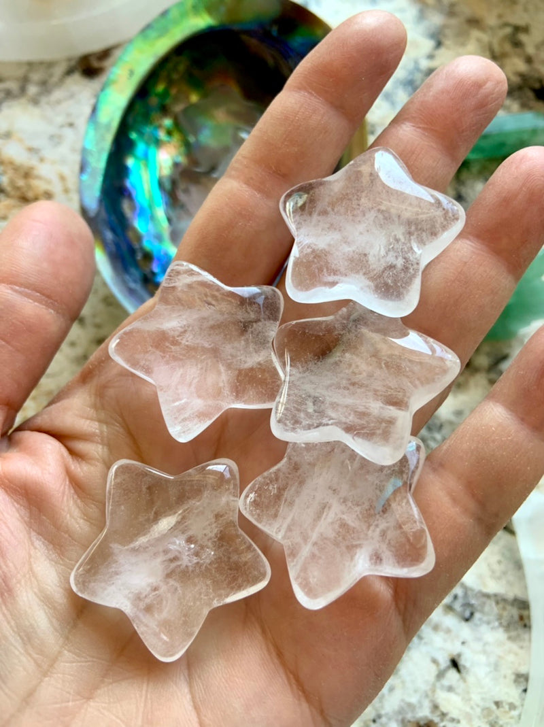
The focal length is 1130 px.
Input: The polished crystal star at pixel (171, 551) width in cm? Leave out the unit.
Output: 3.7
Input: what depth is the polished crystal star at pixel (171, 551) at
Answer in cm. Leave out the unit.
Output: 22.8
